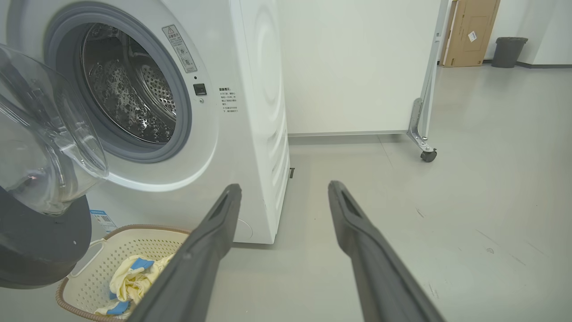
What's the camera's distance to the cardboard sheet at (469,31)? 89.3 inches
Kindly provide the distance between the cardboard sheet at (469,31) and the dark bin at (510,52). 19.8 inches
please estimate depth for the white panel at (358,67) 36.8 inches
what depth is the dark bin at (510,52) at 89.0 inches
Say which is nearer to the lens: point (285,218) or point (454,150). Point (285,218)
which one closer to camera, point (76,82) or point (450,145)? Point (76,82)
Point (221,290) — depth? 21.6 inches
